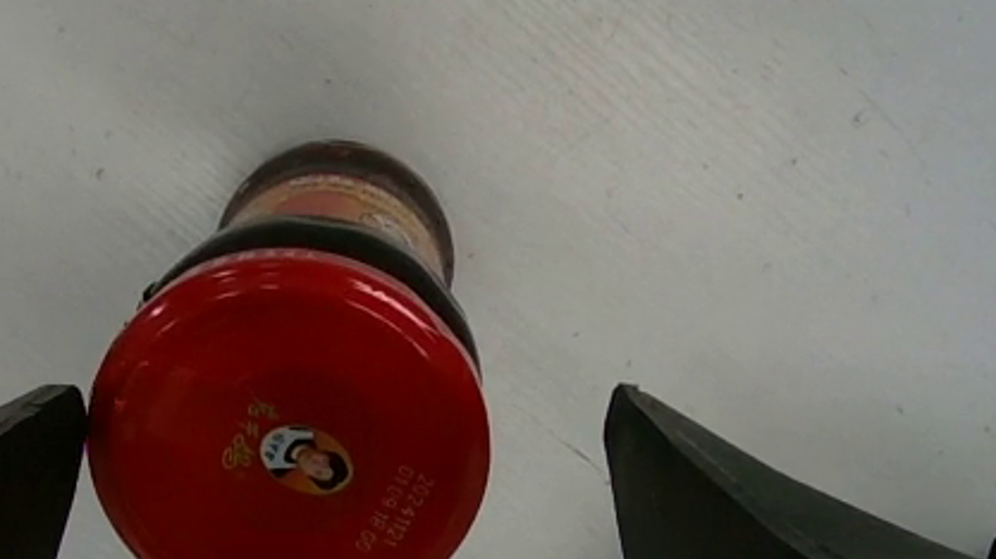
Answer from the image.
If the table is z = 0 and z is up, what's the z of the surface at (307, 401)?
roughly 135 millimeters
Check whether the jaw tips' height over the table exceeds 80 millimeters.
yes
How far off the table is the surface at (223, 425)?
roughly 135 millimeters
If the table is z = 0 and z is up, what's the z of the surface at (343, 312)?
roughly 135 millimeters
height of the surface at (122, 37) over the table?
roughly 0 millimeters
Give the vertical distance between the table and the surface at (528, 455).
roughly 0 millimeters
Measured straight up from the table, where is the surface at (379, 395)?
roughly 135 millimeters
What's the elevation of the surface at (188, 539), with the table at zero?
roughly 135 millimeters
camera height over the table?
roughly 269 millimeters
